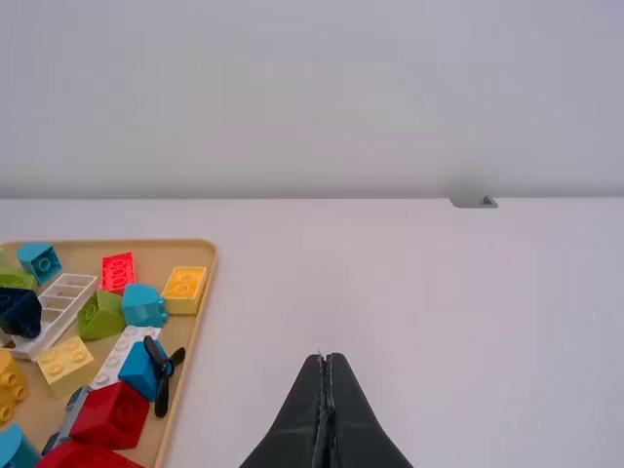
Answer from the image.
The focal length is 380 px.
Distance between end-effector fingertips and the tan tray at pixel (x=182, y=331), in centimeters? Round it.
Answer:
28 cm from the fingertips.
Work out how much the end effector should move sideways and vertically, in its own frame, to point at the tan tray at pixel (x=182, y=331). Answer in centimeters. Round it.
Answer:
Move the gripper 12 cm left and 15 cm down.
